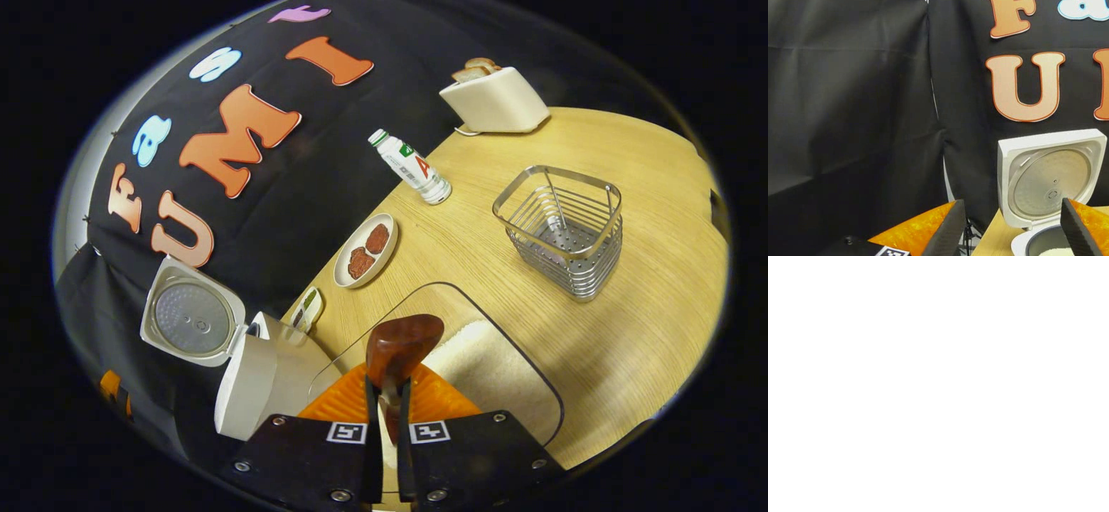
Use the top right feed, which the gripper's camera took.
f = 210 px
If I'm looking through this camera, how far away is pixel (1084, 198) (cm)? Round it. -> 35 centimeters
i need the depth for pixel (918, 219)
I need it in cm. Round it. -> 13 centimeters
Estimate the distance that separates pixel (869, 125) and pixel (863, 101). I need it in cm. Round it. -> 9 centimeters
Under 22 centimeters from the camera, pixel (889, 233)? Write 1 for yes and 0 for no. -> 1
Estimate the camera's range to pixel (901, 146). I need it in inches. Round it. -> 32 inches
